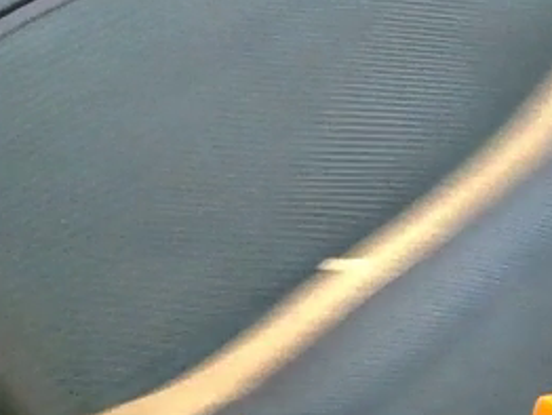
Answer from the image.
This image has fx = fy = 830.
i need the depth for the surface at 64,213
A: 505mm
B: 183mm
C: 304mm
D: 840mm

B

i need the depth for the surface at 253,165
A: 82mm
B: 52mm
C: 198mm
D: 127mm

C

i need the depth for the surface at 55,140
A: 189mm
B: 598mm
C: 336mm
D: 1063mm

A

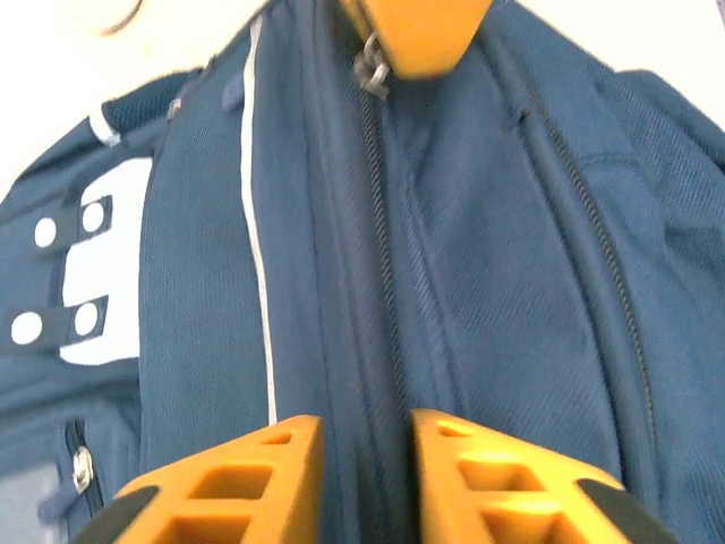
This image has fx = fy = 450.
i need the depth for the surface at 480,192
A: 66mm
B: 117mm

B

i need the depth for the surface at 512,455
A: 141mm
B: 71mm

B

i need the depth for the surface at 477,306
A: 111mm
B: 161mm
C: 76mm

A

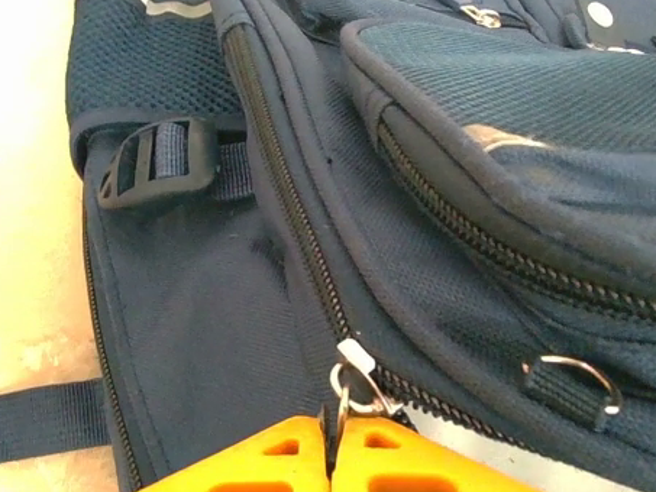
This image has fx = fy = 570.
i need the depth for the surface at 326,463
A: 75mm
B: 131mm

A

i need the depth for the surface at 112,45
A: 27mm
B: 102mm
C: 199mm
D: 52mm

C

i need the depth for the surface at 131,300
A: 731mm
B: 87mm
C: 176mm
D: 359mm

C

